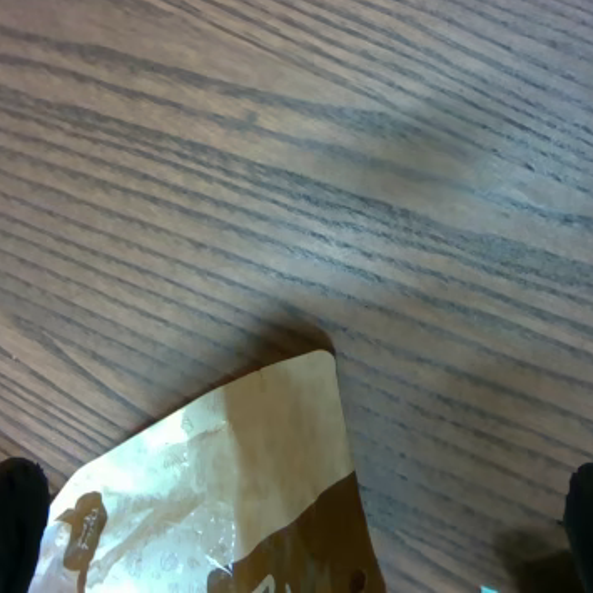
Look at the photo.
Follow the gripper's pointing line: does it get within 1 inch of the brown printed label @ (311, 558)? (Y/N)
Answer: N
Is the gripper going to be short of the brown printed label @ (311, 558) even after moving 1 inch in the direction it points? (Y/N)
Answer: Y
